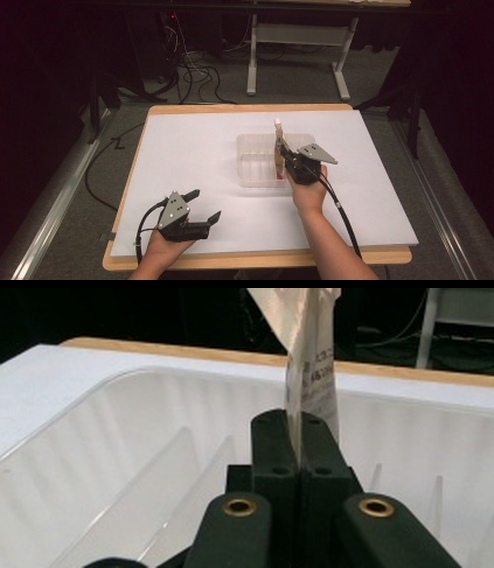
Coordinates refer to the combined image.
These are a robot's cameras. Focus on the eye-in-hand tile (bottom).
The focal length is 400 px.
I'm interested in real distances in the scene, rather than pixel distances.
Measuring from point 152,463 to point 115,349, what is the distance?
0.361 metres

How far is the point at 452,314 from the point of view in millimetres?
1487

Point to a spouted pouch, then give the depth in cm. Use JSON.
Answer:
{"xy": [306, 329], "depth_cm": 9.4}

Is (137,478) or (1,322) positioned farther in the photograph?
(1,322)

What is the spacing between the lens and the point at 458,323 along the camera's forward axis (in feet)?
4.968

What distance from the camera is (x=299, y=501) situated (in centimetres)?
8.2

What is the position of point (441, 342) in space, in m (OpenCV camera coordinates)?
(0.931, -0.411, 1.905)

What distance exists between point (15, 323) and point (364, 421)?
4.045 feet

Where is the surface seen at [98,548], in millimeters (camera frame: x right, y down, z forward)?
(-60, 49, 161)

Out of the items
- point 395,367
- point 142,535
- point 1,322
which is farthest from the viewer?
point 1,322

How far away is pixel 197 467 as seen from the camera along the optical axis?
0.683 feet

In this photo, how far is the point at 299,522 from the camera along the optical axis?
0.082 metres

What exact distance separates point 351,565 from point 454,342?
211.1 centimetres

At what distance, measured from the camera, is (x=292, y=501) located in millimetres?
80

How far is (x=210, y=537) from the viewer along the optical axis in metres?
0.064

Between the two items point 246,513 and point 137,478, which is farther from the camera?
point 137,478

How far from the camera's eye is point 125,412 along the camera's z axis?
216 millimetres

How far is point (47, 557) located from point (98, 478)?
0.043 m
